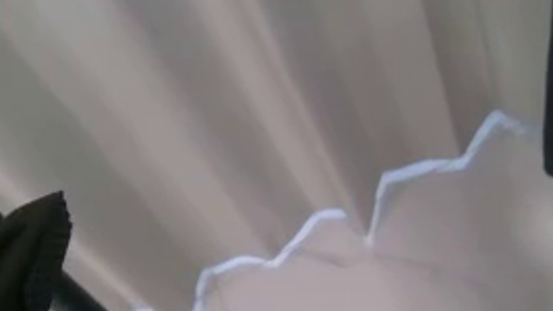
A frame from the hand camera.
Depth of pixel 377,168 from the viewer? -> about 50.6 inches
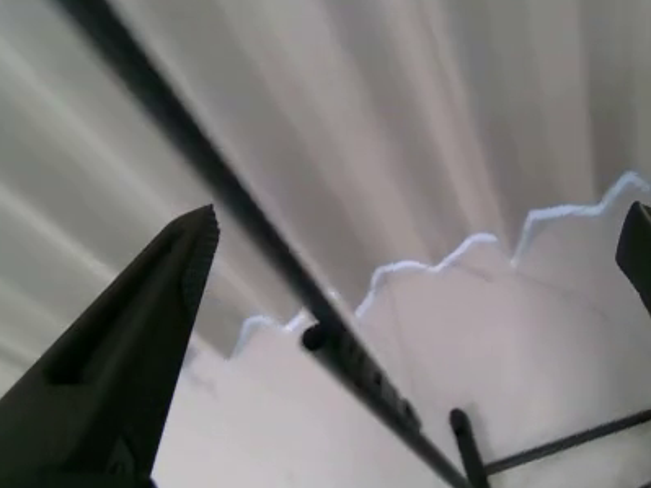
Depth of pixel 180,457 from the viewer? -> about 50.1 inches
